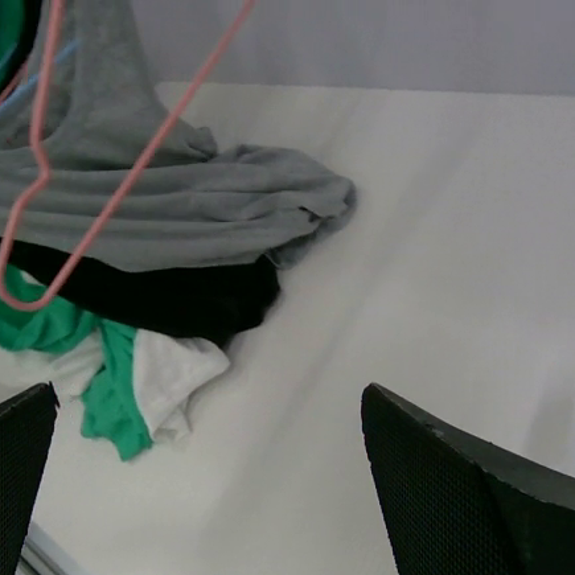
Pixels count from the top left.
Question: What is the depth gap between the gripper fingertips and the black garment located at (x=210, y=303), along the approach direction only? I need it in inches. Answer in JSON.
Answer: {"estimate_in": 11.2}

